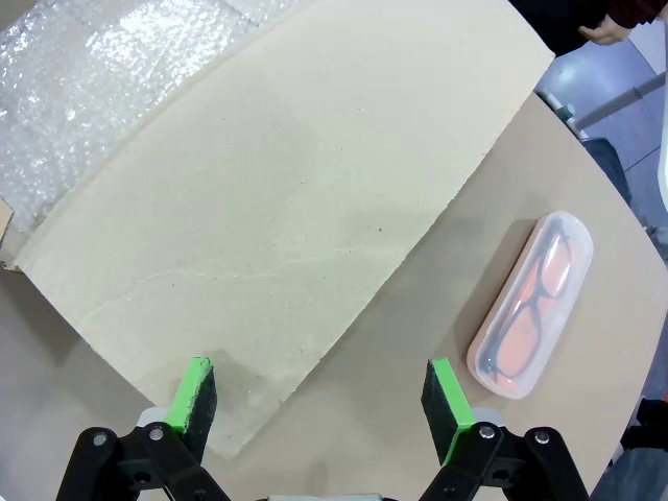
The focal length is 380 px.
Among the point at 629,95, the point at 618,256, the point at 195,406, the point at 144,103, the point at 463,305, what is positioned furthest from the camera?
the point at 629,95

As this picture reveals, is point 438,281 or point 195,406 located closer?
point 195,406

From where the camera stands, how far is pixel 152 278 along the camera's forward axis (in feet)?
0.43

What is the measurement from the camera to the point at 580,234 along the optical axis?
28.9cm

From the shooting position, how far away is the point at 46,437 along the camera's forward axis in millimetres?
195

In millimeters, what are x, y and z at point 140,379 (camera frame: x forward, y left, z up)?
(126, 74, -46)

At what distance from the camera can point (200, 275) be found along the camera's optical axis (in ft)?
0.44

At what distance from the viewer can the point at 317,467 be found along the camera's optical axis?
0.23 m

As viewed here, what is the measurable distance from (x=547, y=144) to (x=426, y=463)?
0.28 meters

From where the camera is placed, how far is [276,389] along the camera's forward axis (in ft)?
0.45

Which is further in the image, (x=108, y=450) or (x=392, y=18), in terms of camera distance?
(x=392, y=18)

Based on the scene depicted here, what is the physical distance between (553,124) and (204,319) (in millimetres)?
331

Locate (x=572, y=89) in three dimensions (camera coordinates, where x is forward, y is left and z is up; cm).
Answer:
(124.1, -98.8, 70.0)

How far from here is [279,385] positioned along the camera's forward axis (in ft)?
0.45

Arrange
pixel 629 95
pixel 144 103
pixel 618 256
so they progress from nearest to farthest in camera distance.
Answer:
pixel 144 103, pixel 618 256, pixel 629 95

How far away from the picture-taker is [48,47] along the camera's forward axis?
0.663ft

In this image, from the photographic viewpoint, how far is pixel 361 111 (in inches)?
6.02

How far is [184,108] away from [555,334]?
31.1 cm

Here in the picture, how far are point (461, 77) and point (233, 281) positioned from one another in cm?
14.4

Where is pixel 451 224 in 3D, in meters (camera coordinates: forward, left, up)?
(0.263, -0.084, 0.024)

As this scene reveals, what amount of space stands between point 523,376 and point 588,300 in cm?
9.8

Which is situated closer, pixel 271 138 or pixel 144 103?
pixel 271 138

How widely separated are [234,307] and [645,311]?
1.355 feet
